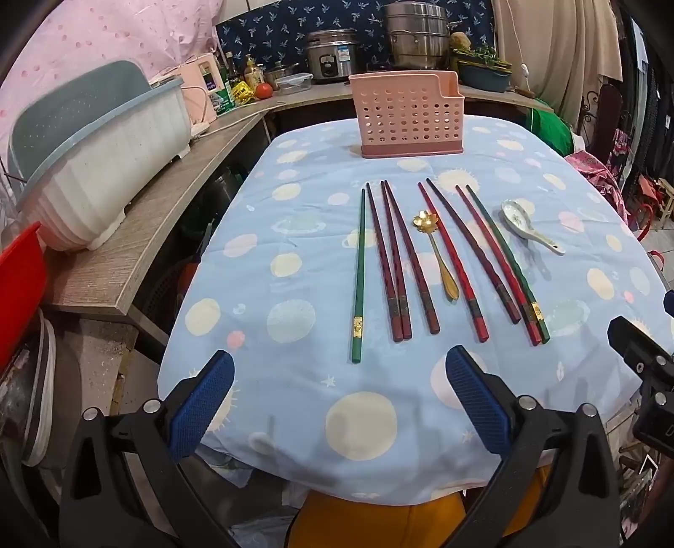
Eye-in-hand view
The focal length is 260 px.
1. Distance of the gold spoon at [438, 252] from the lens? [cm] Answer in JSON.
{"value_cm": 25.4}
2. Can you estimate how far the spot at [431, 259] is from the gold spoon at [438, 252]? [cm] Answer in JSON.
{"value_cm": 1.2}
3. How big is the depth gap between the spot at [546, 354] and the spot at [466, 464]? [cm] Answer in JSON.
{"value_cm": 3.2}
